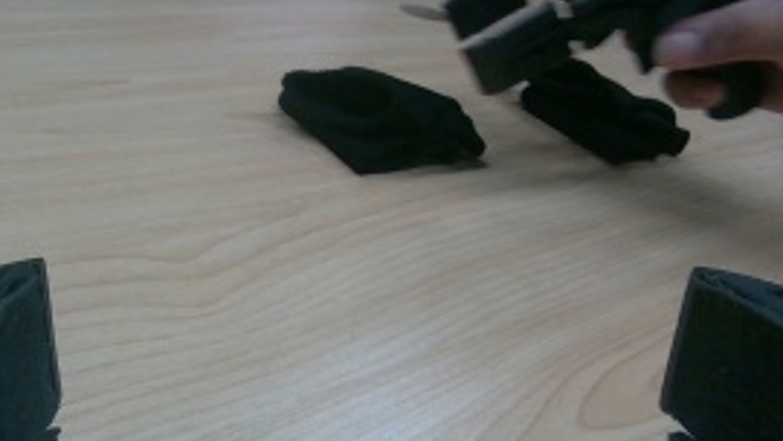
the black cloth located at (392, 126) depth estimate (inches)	12.1
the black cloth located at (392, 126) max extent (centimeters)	8.9
